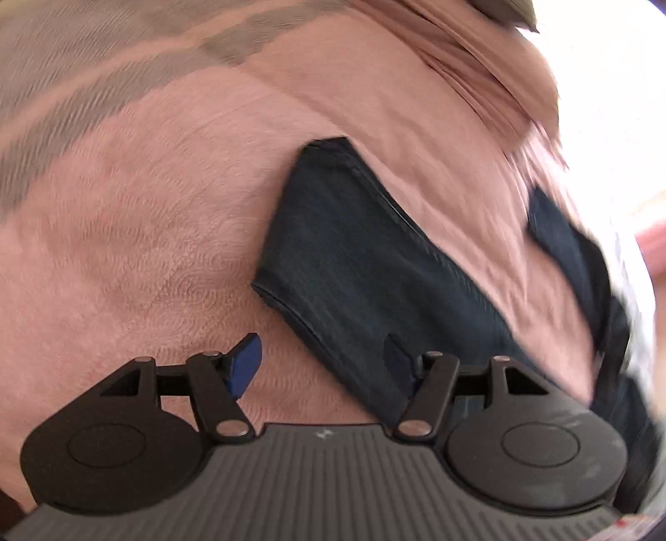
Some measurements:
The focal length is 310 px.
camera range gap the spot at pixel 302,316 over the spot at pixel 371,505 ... 16.9 cm
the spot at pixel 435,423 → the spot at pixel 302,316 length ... 15.3 cm
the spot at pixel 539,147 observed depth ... 65.5 cm
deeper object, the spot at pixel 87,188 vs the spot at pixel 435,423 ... the spot at pixel 87,188
